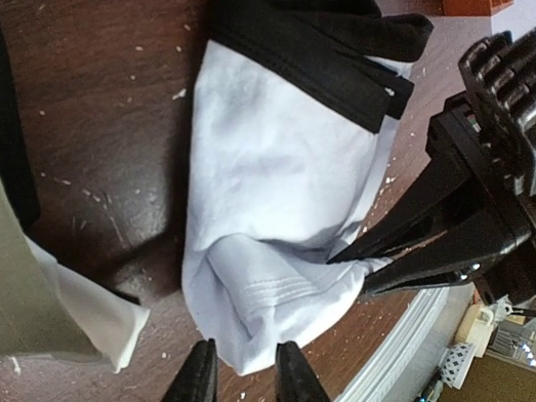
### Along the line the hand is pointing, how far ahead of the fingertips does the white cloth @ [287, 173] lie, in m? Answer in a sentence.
Along the gripper's pointing direction, the white cloth @ [287, 173] lies ahead of the fingertips by 0.053 m.

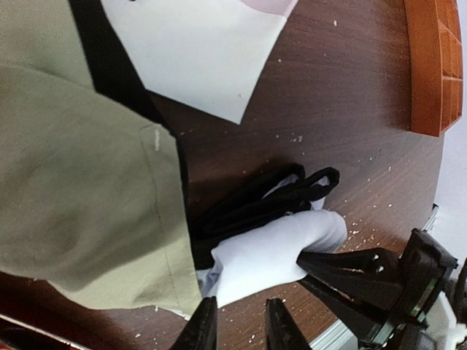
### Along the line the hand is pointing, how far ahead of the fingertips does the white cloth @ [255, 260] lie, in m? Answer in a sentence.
Along the gripper's pointing direction, the white cloth @ [255, 260] lies ahead of the fingertips by 0.040 m.

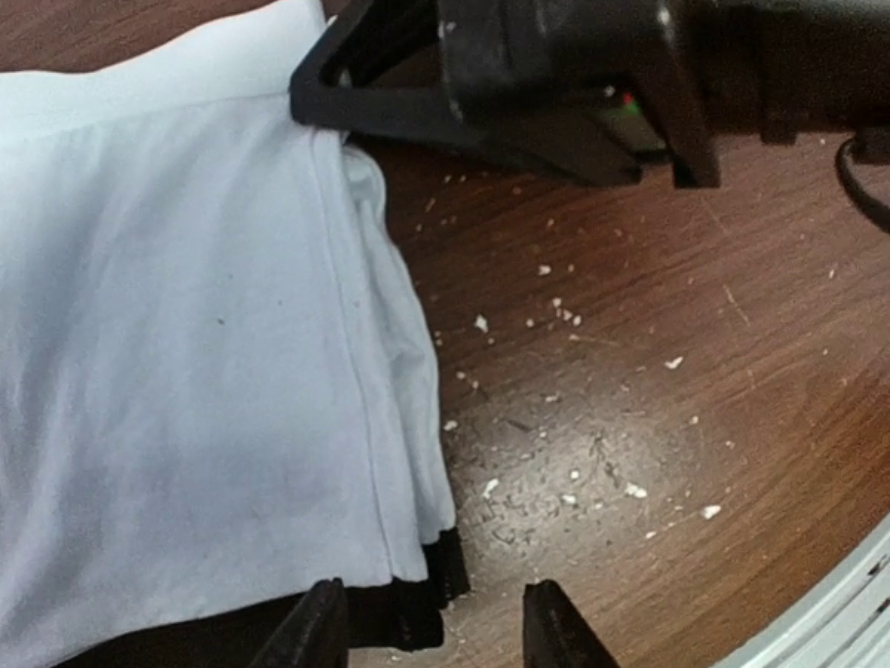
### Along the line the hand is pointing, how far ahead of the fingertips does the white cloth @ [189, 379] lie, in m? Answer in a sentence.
Along the gripper's pointing direction, the white cloth @ [189, 379] lies ahead of the fingertips by 0.043 m.

